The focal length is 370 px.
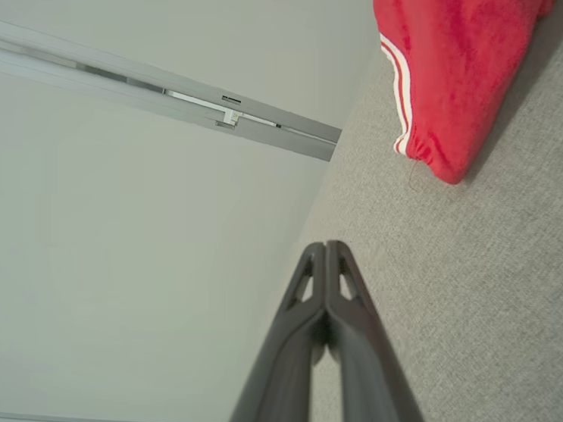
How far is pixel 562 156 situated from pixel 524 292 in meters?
0.059

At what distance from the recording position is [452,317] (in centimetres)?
17.8

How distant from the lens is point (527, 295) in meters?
0.145

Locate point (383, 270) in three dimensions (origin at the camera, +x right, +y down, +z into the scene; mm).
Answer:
(68, 39, 241)

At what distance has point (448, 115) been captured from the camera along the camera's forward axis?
172 millimetres

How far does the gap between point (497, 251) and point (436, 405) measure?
8.2 cm

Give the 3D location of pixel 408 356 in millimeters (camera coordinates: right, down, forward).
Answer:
(71, 81, 200)

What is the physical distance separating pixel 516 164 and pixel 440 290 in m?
0.073

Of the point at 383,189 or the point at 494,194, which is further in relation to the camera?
the point at 383,189

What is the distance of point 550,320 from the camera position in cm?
13.4

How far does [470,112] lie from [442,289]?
90mm

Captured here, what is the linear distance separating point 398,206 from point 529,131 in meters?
0.093

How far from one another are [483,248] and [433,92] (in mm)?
79

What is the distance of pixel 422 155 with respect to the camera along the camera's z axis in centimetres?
19.6

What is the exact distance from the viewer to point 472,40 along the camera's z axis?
153 millimetres

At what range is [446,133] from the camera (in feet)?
0.576

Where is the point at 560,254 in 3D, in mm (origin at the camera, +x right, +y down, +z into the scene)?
(110, 17, 136)

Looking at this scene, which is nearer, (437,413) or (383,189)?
(437,413)

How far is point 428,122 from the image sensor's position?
186 millimetres

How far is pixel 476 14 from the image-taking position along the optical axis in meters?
0.147
